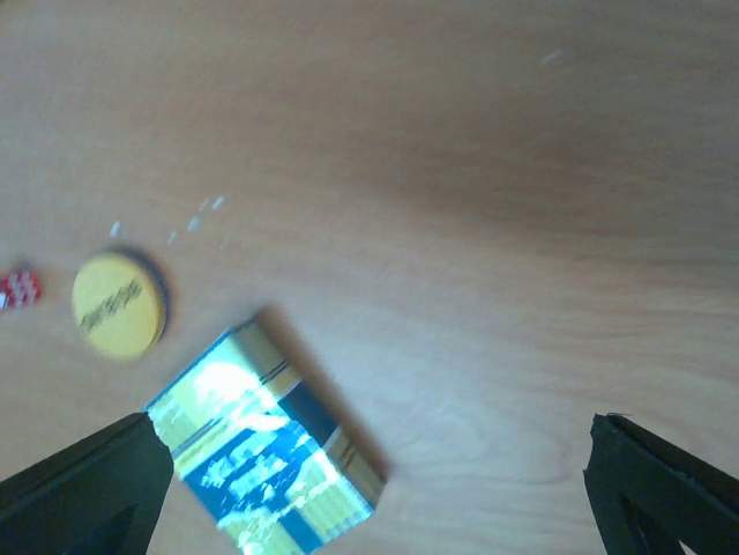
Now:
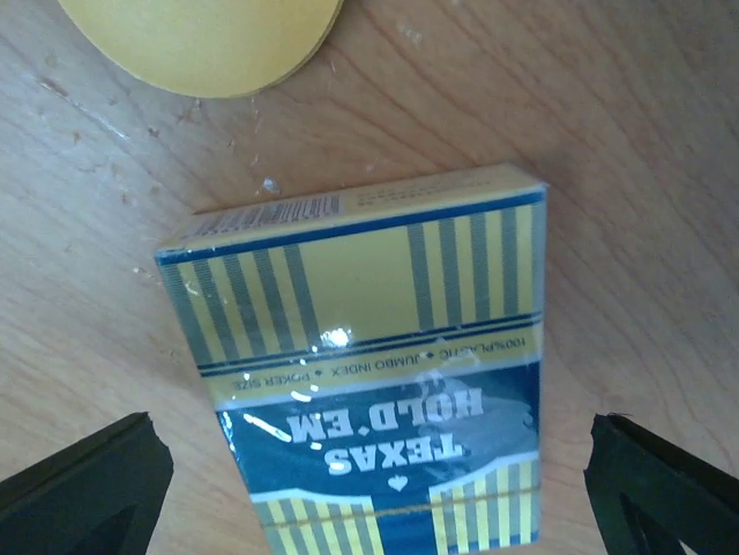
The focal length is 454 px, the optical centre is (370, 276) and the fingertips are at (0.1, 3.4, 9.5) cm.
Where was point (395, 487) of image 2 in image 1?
[269, 495]
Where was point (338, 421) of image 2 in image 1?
[225, 464]
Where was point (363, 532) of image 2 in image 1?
[278, 532]
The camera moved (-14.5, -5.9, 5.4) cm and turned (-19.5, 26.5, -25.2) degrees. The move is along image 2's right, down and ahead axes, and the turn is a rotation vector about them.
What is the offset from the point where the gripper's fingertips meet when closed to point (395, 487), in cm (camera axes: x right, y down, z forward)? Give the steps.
Same point in image 1: (269, 495)
Lens distortion: small
Corrected for the turn = (269, 495) rotated by (19.5, -26.5, 25.2) degrees = (-44, 238)
Parallax in x = -44 - 395 = -439 px
Pixels from centre = -44 - 370 = -414 px
Depth = (focal length * move right - pixels from centre * move ahead) / parallax = (454 * (-14.5) - (-414) * 5.4) / (-439) = (-6583 - (-2235.6)) / (-439) = -4347.4 / (-439) = 9.9 cm
Right of the camera = (x - centre x) * depth / focal length = (395 - 370) * 9.9 / 454 = 0.5 cm
Down from the camera = (y - centre y) * depth / focal length = (487 - 276) * 9.9 / 454 = 4.6 cm
Offset = (right, down, depth) - fingertips = (0.5, 4.6, 9.9) - (0.1, 3.4, 9.5) = (0.4, 1.2, 0.4) cm
Between the fingers? maybe
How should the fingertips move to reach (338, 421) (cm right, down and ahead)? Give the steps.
Same point in image 1: (225, 464)
Lens distortion: small
Corrected for the turn = (225, 464) rotated by (19.5, -26.5, 25.2) degrees = (-104, 182)
Parallax in x = -104 - 338 = -442 px
Pixels from centre = -104 - 370 = -474 px
Depth = (focal length * move right - pixels from centre * move ahead) / parallax = (454 * (-14.5) - (-474) * 5.4) / (-442) = (-6583 - (-2559.6)) / (-442) = -4023.4 / (-442) = 9.1 cm
Right of the camera = (x - centre x) * depth / focal length = (338 - 370) * 9.1 / 454 = -0.6 cm
Down from the camera = (y - centre y) * depth / focal length = (421 - 276) * 9.1 / 454 = 2.9 cm
Offset = (right, down, depth) - fingertips = (-0.6, 2.9, 9.1) - (0.1, 3.4, 9.5) = (-0.7, -0.5, -0.4) cm
Between the fingers? yes
